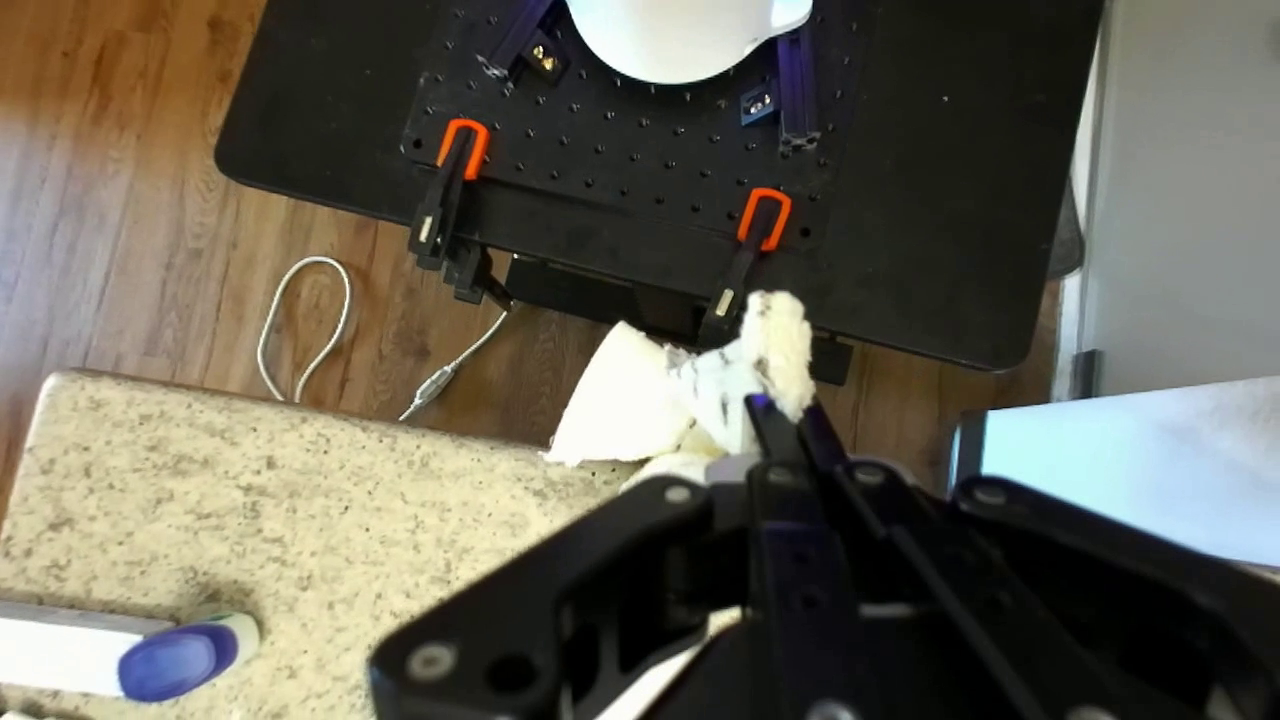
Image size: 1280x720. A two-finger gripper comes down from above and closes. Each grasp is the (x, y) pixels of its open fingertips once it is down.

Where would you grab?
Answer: [[425, 183], [467, 194]]

